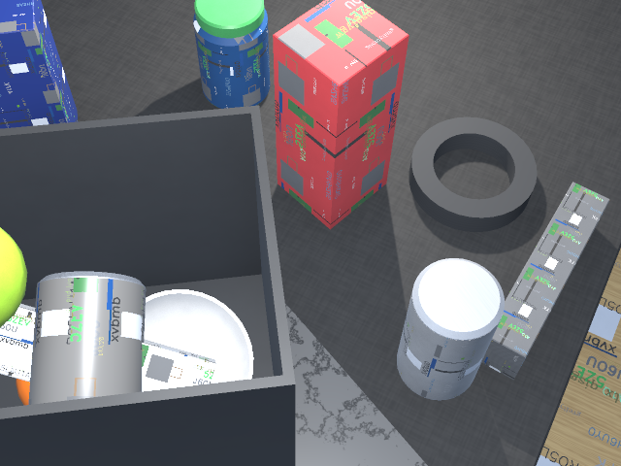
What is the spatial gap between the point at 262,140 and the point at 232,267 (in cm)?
20.3

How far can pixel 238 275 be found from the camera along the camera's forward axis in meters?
0.752

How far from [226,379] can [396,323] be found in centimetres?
15.8

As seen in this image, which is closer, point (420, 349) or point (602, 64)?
point (420, 349)

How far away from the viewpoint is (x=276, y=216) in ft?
2.600

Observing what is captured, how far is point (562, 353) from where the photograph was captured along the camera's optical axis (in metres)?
0.723

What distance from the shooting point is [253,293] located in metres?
0.745

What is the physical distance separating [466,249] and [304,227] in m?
0.148

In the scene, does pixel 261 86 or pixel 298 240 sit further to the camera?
pixel 261 86

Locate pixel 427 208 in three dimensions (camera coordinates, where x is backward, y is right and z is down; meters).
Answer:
(-0.790, 0.107, -0.023)

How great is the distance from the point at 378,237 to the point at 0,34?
36.1 cm

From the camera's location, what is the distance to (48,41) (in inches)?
29.05

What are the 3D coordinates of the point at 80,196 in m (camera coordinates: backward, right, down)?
(-0.625, -0.167, -0.026)

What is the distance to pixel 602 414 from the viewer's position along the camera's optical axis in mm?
1570

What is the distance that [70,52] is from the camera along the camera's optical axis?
0.898 meters

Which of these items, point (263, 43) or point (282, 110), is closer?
point (282, 110)

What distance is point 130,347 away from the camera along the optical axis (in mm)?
575

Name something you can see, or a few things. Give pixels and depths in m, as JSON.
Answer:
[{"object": "box", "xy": [543, 279], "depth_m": 0.708}, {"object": "jar", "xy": [233, 51], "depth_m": 0.782}]
